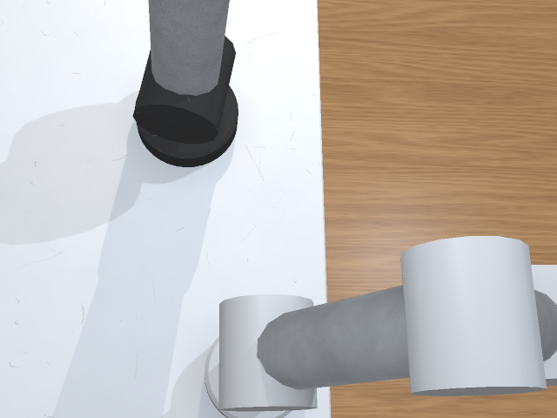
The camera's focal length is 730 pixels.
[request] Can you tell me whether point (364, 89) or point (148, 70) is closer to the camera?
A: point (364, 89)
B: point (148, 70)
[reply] B
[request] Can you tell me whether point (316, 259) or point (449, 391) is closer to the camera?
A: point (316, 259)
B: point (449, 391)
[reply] B
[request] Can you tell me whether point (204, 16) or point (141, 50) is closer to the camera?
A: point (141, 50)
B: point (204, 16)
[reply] B
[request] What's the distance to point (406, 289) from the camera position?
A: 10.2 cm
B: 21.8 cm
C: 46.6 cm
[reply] C
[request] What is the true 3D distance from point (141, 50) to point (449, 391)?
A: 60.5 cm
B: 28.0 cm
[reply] A
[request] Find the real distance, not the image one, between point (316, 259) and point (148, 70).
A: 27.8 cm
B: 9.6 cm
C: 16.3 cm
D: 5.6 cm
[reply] A
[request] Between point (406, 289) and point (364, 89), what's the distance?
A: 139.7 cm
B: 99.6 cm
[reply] A
